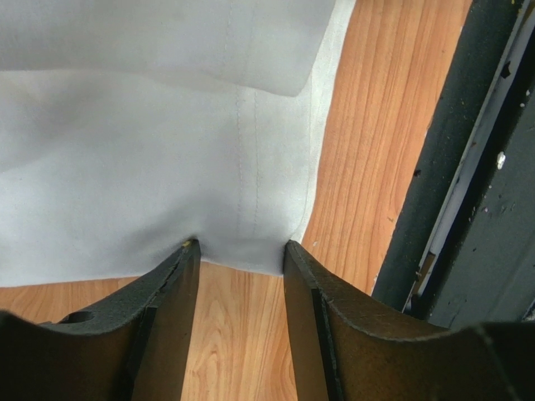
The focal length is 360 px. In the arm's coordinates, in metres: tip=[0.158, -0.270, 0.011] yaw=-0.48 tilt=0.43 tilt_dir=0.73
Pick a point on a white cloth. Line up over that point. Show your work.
White cloth: at (101, 135)
Going straight down, the gripper lands at: (239, 246)
Error right in the image: about -0.046 m
Error up in the image: about 0.050 m
Image right, in the arm's axes = (cos(yaw), sin(yaw)) = (cos(-0.48), sin(-0.48)) = (0.887, -0.462)
Image up, in the arm's axes = (-sin(yaw), cos(yaw)) = (0.462, 0.887)
Move = error right * image right + error up * image up = -0.046 * (0.887, -0.462) + 0.050 * (0.462, 0.887) = (-0.018, 0.066) m
Target = tip + move = (0.158, -0.270) + (-0.018, 0.066) = (0.140, -0.204) m
Length of the move = sqrt((-0.018)^2 + 0.066^2) = 0.068 m
Lined up before moving (within 0.02 m)? 0.068 >= 0.02, so no
